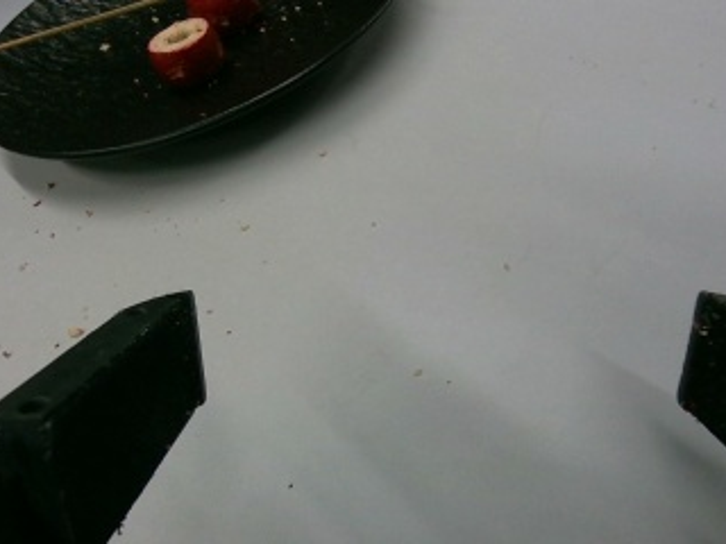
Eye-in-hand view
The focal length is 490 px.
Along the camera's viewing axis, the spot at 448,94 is 18 centimeters out.
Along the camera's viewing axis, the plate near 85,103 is 22 centimeters out.
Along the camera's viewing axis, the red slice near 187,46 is 20 centimeters out.
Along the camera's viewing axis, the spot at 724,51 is 16 centimeters out.
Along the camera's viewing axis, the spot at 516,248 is 14 centimeters out.
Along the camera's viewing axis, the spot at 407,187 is 16 centimeters out.
